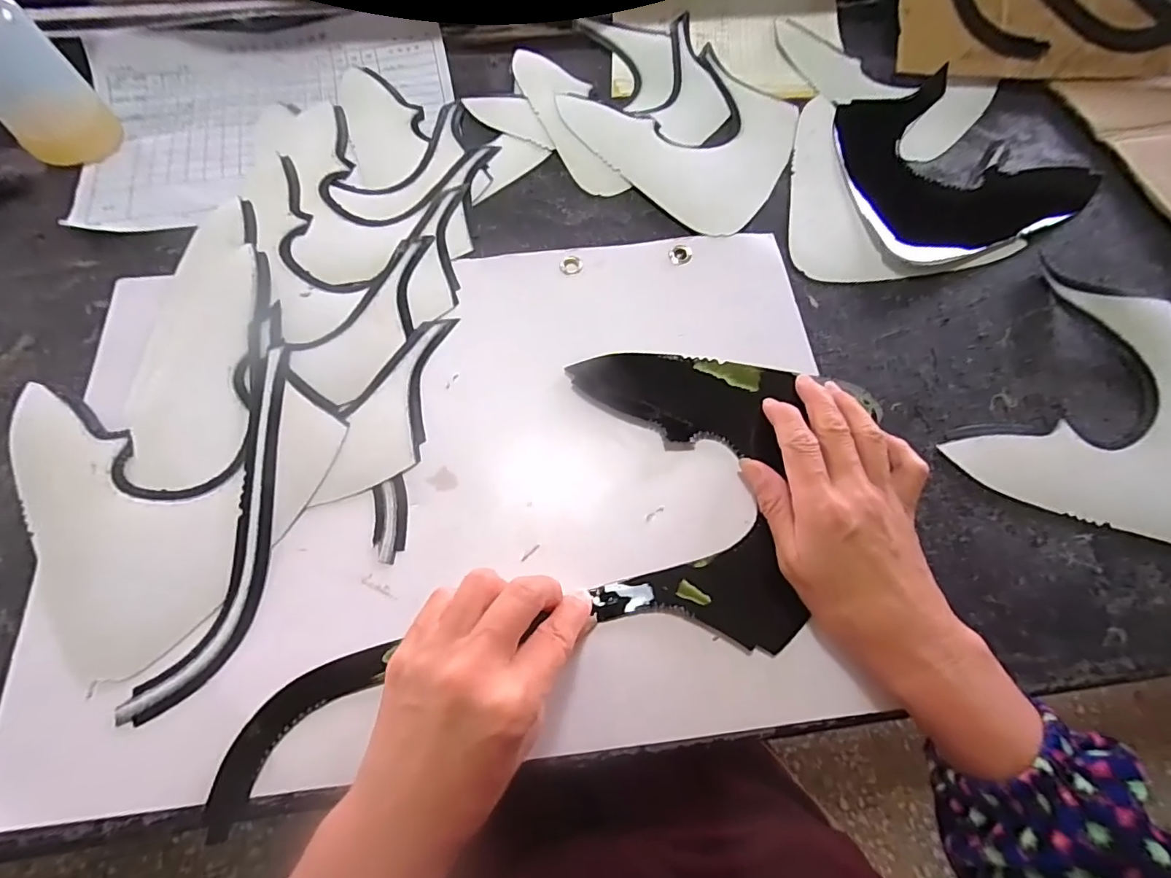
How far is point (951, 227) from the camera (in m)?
0.394
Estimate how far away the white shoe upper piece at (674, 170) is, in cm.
42.5
